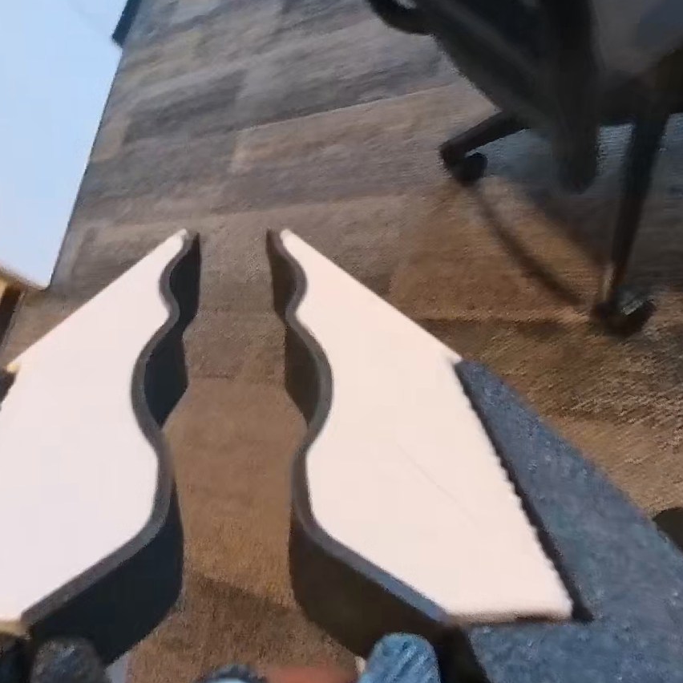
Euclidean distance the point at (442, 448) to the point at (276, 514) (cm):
109
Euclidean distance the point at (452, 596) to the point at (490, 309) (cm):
104
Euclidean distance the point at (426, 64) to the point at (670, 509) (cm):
94
